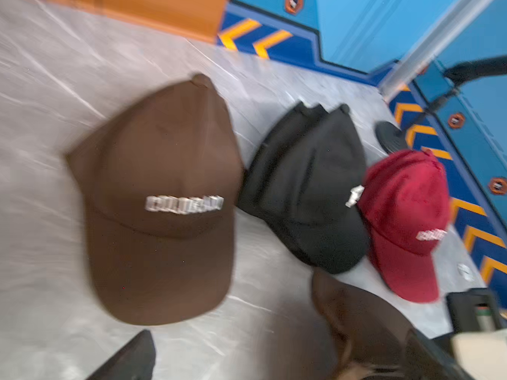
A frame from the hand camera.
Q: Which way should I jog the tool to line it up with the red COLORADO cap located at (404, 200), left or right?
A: Easy: right.
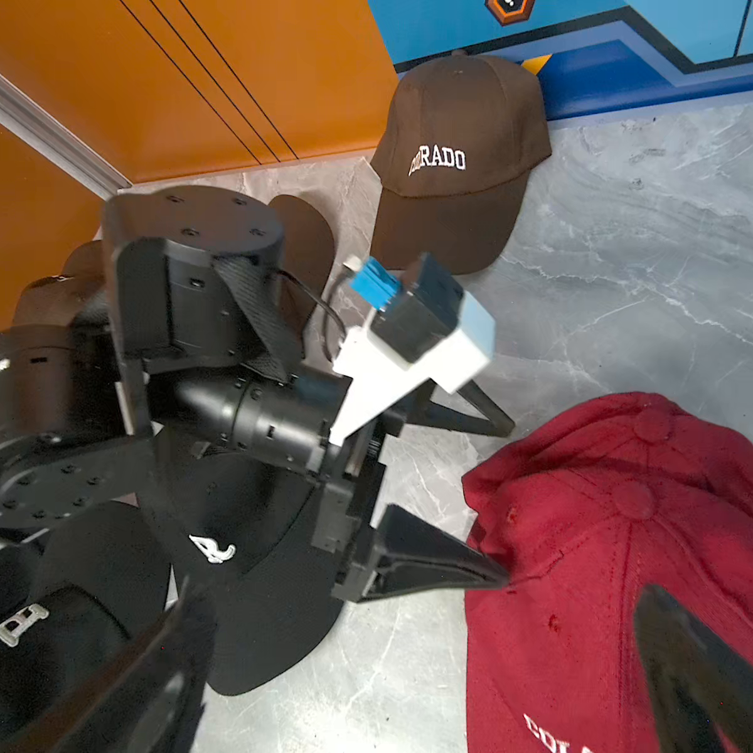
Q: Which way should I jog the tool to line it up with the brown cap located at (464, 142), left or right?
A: Easy: right.
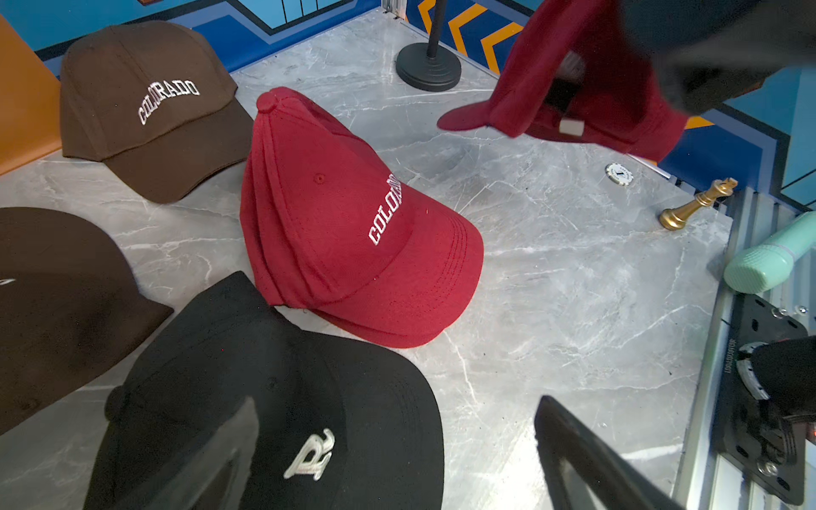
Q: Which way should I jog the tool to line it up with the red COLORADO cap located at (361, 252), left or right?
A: Easy: left.
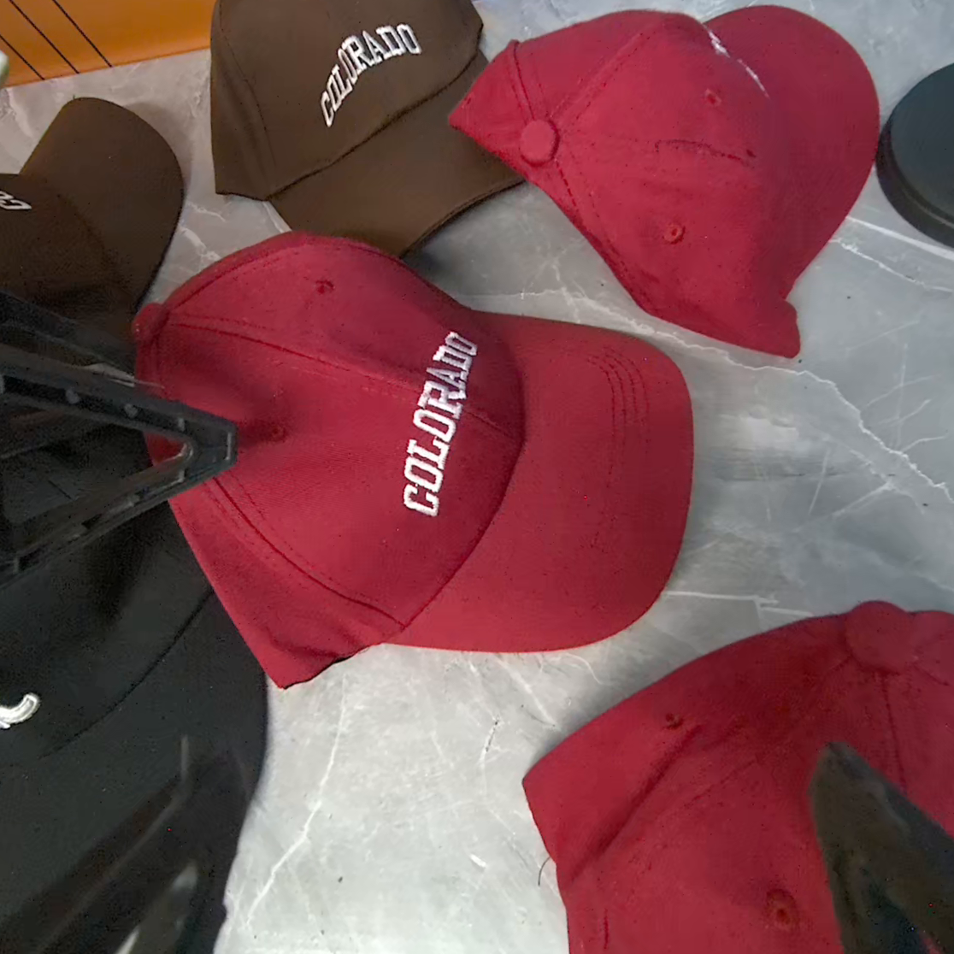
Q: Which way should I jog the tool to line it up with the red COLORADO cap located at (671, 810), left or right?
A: Easy: right.
